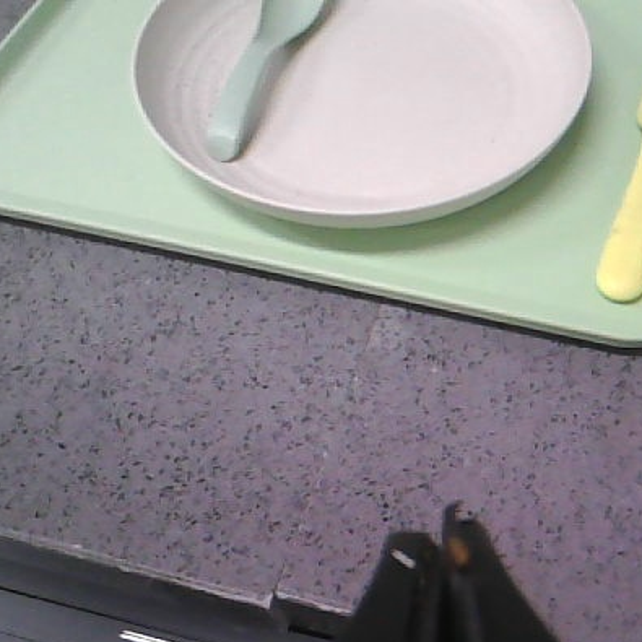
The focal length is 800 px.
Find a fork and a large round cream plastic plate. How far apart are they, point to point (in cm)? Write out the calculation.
Fork: pixel (621, 275), depth ≈ 34.7 cm
Large round cream plastic plate: pixel (413, 106), depth ≈ 41.5 cm
Gap in the image plane ≈ 13.2 cm
Depth gap = 41.5 − 34.7 = 6.8 cm
Total distance = √(gap in the image plane² + depth gap²) = √(13.2² + 6.8²) = 14.8 cm
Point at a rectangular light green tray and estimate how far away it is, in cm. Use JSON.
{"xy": [41, 142], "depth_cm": 40.2}
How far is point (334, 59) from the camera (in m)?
0.43
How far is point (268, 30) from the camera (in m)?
0.43
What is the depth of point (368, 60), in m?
0.43
